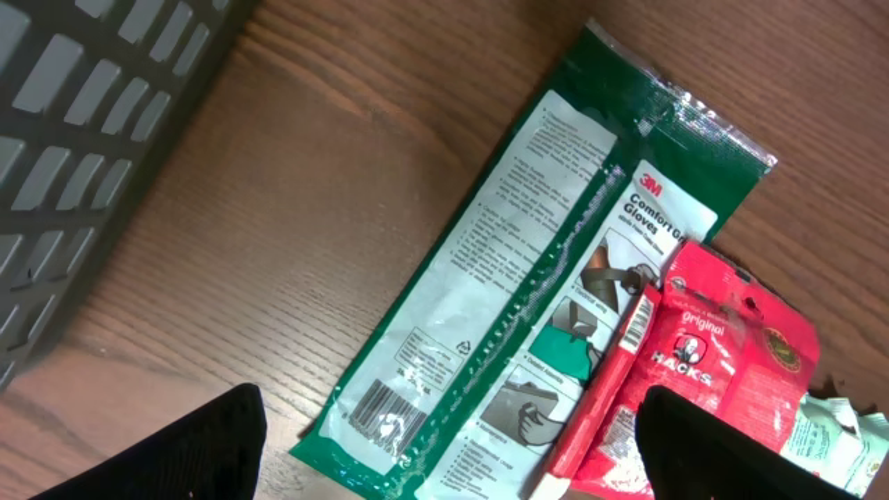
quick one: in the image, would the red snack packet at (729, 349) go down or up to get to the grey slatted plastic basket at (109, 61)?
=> Up
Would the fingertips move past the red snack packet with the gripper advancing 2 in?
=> Nope
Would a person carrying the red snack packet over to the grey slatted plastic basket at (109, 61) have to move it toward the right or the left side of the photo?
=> Left
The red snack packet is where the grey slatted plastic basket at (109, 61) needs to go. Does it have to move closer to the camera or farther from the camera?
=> Farther
